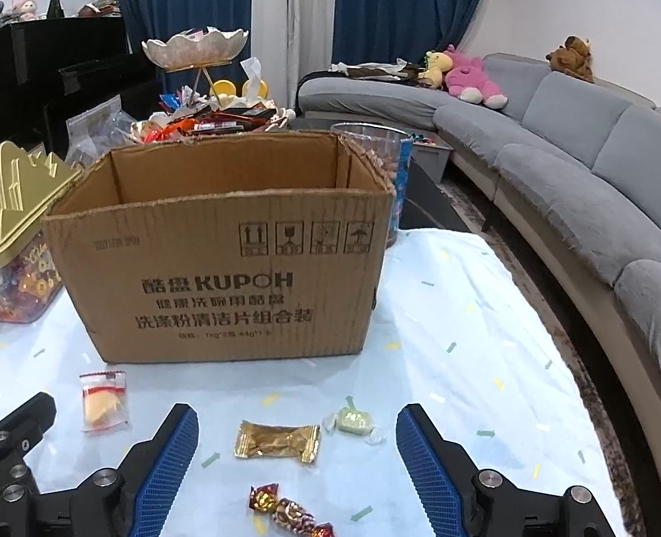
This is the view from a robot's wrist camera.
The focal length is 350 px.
Query: Give me the range from the camera to the open cardboard box at column 225, row 271. Round it. Reply in plain English.
Result: Maybe 22cm.
Query: Next: the gold lid at column 7, row 243 or the red-gold twisted candy at column 293, row 517, which is closer to the camera? Reply in plain English.
Result: That's the red-gold twisted candy.
Query: is the pale green candy at column 355, row 422 closer than 40cm to the camera
Result: yes
Query: Please report the distance between the lens and the yellow snack at column 103, row 403. Round it. Reply in plain English.
Result: 21cm.
Query: What's the camera depth reading for the gold wrapped candy at column 279, row 442? Round it. Reply in plain English.
Result: About 21cm.
Query: Checking: how far is the spot at column 14, row 211 from my camera right now? Round it. Reply in plain English.
Result: Maybe 25cm.
Query: Of the two, the spot at column 255, row 146 and the spot at column 122, row 518, which one is farther back? Reply in plain English.
Result: I think the spot at column 255, row 146.
